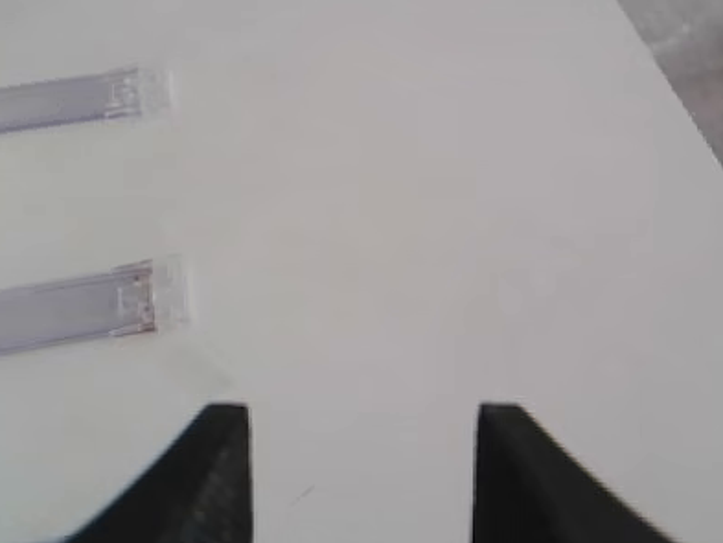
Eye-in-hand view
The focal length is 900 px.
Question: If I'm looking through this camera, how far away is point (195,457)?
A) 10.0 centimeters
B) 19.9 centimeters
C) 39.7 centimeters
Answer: A

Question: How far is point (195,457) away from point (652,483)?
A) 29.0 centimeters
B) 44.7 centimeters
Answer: A

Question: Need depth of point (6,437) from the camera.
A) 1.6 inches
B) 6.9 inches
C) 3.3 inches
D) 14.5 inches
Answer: D

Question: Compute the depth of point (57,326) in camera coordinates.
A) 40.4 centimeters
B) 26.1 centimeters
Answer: A

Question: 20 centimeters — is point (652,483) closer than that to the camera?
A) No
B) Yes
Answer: A

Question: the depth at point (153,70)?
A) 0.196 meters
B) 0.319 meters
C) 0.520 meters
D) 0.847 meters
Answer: C

